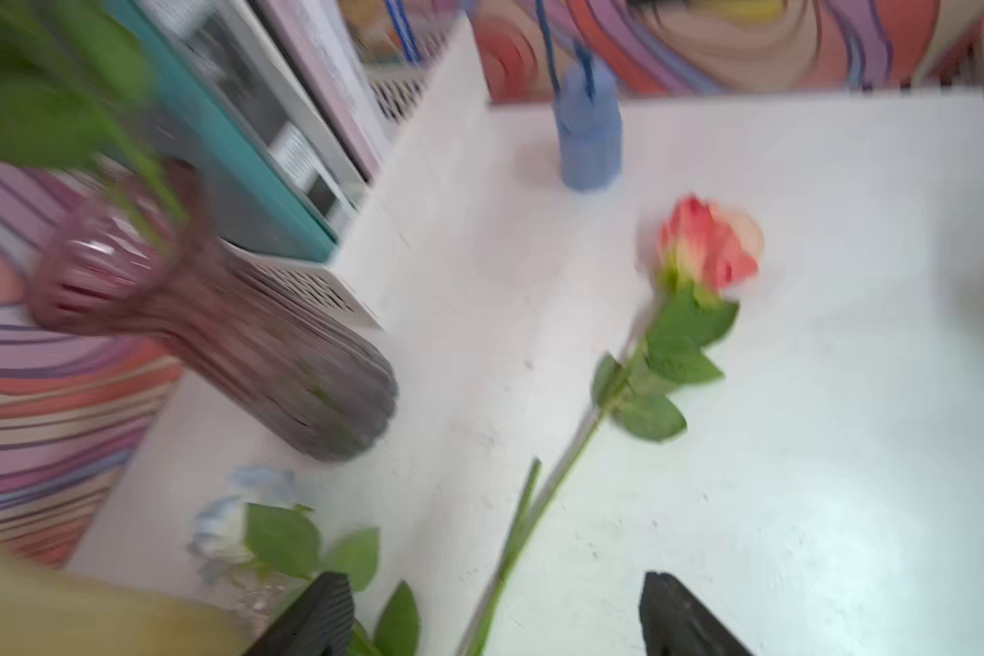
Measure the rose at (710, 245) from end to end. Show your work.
Actual span ~ 6.1 cm
Edge pixels: (706, 290), (714, 203)
Apparent span = sqrt((714 - 706)**2 + (290 - 203)**2) = 87 px
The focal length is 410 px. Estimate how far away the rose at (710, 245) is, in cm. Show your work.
Depth = focal length * actual span / apparent span = 410 * 6.1 / 87 = 28.7 cm
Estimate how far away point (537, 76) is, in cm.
54.1
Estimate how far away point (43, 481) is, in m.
0.39
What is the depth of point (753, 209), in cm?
35.9
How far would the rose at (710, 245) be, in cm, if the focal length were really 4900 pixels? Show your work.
Depth = focal length * actual span / apparent span = 4900 * 6.1 / 87 = 343.6 cm
